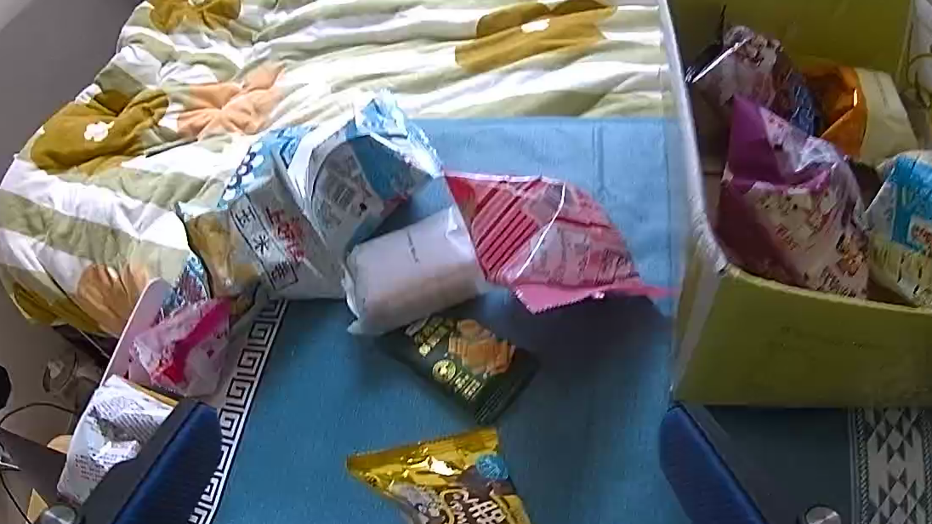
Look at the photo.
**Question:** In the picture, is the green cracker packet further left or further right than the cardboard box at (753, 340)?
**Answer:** left

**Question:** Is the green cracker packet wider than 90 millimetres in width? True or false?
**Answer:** false

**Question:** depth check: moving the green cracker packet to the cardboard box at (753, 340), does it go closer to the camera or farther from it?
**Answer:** closer

